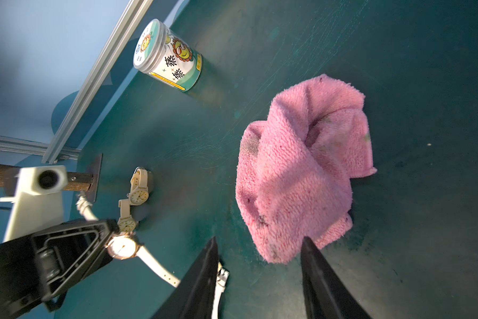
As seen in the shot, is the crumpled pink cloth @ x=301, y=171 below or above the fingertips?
The crumpled pink cloth @ x=301, y=171 appears above the fingertips in the shot.

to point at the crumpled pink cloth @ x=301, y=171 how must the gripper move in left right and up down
Adjust 2.9 cm right and 2.4 cm up.

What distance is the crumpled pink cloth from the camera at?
It's roughly 11.7 cm from the lens.

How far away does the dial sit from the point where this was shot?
That's 19.2 cm.

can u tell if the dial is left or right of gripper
Left, no doubt.

